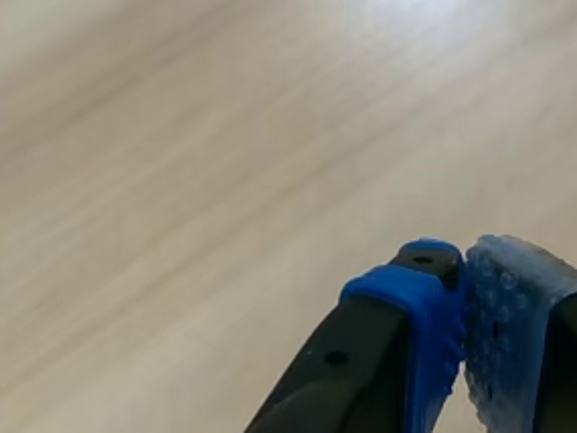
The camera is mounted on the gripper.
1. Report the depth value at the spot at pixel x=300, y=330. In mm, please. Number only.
201
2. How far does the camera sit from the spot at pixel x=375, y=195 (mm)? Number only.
205
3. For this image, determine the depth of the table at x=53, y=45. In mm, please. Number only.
222
